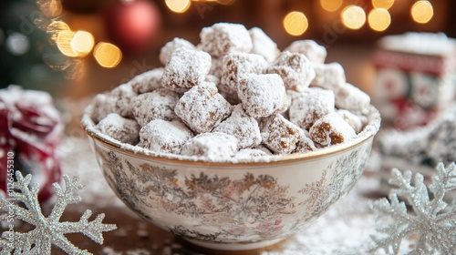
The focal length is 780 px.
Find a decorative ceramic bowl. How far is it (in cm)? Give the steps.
Location: (233, 188)
Edge pixels: (112, 188), (353, 186)
Span in the image = √((353 - 112)² + (188 - 186)²) = 241 px
True span ≈ 12.2 cm
Depth = focal length · true span / span in the image = 780 · 12.2 / 241 = 39.5 cm
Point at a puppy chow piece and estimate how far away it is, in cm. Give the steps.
Location: (202, 107)
Edge pixels: (175, 112), (229, 103)
Span in the image = √((229 - 175)² + (112 - 103)²) = 55 px
True span ≈ 2.9 cm
Depth = focal length · true span / span in the image = 780 · 2.9 / 55 = 41.1 cm
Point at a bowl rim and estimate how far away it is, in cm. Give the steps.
Location: (232, 161)
Edge pixels: (89, 137), (377, 131)
Span in the image = √((377 - 89)² + (137 - 131)²) = 288 px
True span ≈ 14.8 cm
Depth = focal length · true span / span in the image = 780 · 14.8 / 288 = 40.1 cm
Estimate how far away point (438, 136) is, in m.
0.502
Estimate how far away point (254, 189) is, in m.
0.387
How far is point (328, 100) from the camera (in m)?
0.428
